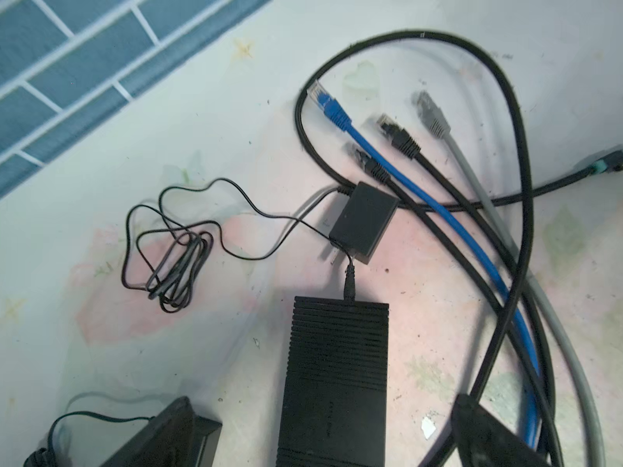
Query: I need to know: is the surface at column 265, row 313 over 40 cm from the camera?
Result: no
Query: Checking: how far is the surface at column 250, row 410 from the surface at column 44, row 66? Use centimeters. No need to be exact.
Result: I'd say 36 cm.
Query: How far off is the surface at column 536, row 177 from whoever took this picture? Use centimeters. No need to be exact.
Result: Roughly 22 cm from the viewpoint.
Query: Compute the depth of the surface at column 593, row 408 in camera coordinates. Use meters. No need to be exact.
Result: 0.16 m, roughly.
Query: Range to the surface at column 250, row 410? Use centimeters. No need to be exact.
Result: 19 cm.
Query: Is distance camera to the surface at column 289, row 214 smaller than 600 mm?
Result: yes
